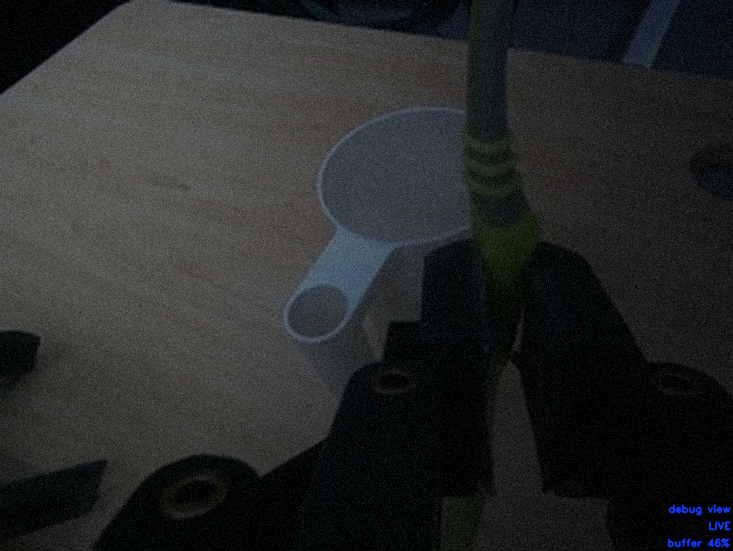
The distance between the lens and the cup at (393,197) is 25.9 centimeters.
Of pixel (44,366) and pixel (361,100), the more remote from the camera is pixel (361,100).
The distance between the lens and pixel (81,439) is 29.6 centimeters.
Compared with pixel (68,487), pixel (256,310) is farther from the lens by 6.4 centimeters.
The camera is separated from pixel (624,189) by 31.5 centimeters.
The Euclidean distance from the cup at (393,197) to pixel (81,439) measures 18.8 centimeters.
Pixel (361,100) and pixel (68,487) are 29.0 centimeters apart.
